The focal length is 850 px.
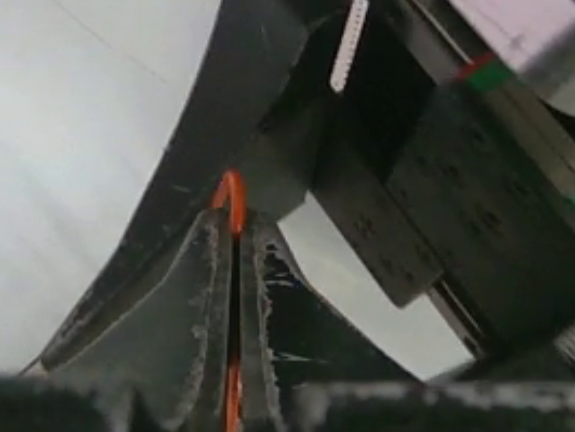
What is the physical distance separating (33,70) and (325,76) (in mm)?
437

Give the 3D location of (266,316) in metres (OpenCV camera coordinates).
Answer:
(-0.002, 0.011, 0.098)

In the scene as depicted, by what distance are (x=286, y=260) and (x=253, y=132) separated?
0.155 ft

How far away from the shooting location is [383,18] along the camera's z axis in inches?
5.80

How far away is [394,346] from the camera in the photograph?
0.509 metres

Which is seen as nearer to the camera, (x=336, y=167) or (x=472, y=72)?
(x=472, y=72)

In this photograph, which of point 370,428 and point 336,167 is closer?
point 370,428

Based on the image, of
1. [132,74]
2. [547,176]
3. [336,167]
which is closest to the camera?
[547,176]

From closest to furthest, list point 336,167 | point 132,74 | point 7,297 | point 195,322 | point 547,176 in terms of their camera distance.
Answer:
point 195,322
point 547,176
point 336,167
point 7,297
point 132,74

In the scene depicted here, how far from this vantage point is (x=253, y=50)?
0.491 feet

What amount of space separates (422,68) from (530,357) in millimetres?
51

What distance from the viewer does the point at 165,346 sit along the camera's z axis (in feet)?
0.288

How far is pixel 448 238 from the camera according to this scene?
0.172 meters

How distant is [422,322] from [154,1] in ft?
0.906

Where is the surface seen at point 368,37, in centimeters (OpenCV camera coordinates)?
(1.5, -3.3, 15.5)

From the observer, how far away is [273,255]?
0.396 ft

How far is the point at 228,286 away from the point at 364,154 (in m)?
0.080

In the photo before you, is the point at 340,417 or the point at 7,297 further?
the point at 7,297

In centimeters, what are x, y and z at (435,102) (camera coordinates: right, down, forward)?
(2.6, -2.0, 14.7)

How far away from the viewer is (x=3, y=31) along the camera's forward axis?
21.94 inches

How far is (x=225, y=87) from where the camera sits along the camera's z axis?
0.160 m

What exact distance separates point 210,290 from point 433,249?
0.278ft

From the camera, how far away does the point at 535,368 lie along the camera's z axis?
141mm
